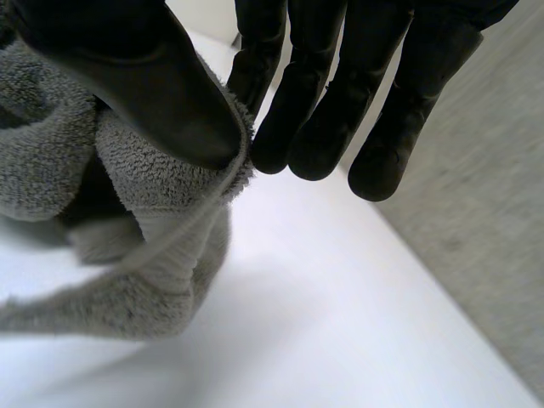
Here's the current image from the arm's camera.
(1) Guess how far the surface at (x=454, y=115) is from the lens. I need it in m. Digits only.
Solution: 0.612
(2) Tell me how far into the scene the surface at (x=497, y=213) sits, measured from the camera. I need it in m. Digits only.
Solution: 0.577
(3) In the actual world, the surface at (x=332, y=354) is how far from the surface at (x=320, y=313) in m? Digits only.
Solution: 0.048
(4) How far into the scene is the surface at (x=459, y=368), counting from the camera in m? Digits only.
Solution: 0.485
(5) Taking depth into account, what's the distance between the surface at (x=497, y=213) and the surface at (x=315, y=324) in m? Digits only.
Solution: 0.415
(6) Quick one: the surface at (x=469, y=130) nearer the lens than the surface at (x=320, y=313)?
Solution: no
